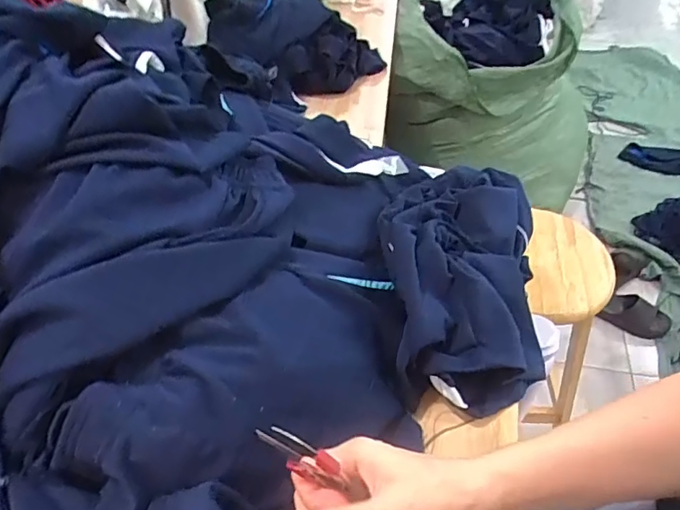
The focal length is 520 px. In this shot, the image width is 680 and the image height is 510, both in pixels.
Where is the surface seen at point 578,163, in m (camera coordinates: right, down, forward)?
(0.870, -0.334, 1.837)

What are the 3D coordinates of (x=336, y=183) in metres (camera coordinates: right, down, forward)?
(-0.003, -0.085, 0.615)

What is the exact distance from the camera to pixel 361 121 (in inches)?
39.59

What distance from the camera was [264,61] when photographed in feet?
3.345

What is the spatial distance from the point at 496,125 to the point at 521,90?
0.434 ft

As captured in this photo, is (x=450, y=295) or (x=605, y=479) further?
(x=450, y=295)

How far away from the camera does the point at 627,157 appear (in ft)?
6.549

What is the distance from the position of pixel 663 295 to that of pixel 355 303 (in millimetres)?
1377

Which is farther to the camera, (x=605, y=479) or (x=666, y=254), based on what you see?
(x=666, y=254)

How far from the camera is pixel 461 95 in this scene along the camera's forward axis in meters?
1.393

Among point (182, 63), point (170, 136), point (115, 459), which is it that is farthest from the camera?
point (182, 63)

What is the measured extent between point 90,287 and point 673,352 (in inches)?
59.45

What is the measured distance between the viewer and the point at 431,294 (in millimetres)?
529

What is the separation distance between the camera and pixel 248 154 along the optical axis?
0.538 meters

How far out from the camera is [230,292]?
459 millimetres

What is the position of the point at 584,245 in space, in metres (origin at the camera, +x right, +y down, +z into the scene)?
(0.460, -0.017, 0.947)

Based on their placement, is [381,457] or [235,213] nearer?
[381,457]

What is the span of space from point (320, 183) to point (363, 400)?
253mm

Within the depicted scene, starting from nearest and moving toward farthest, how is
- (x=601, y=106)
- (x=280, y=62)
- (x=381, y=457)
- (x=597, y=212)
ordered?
1. (x=381, y=457)
2. (x=280, y=62)
3. (x=597, y=212)
4. (x=601, y=106)

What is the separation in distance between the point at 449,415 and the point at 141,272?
1.061 ft

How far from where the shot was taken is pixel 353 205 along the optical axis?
0.614m

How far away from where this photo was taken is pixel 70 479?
409 mm

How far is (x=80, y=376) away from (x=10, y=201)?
0.544ft
